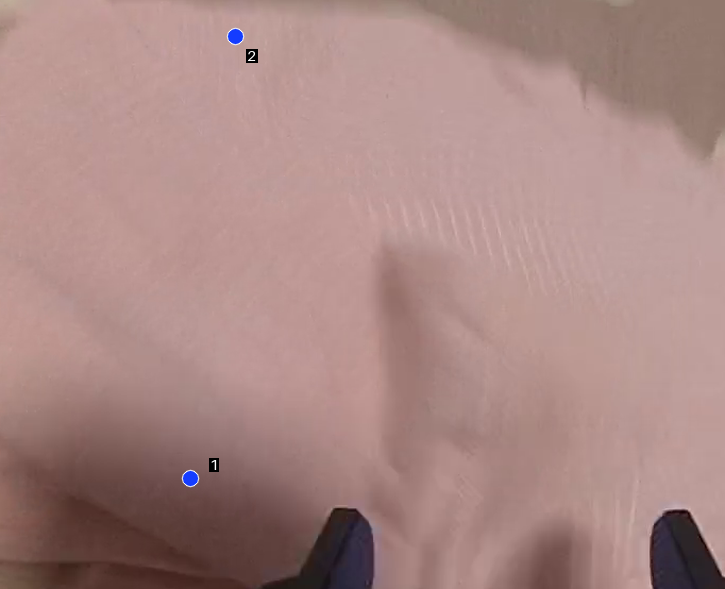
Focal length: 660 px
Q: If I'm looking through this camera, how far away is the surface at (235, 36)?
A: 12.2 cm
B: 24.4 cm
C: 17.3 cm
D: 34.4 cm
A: B
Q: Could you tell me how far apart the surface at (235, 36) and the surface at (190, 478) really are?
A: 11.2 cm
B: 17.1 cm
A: B
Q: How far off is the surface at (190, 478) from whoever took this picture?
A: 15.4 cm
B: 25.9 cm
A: A
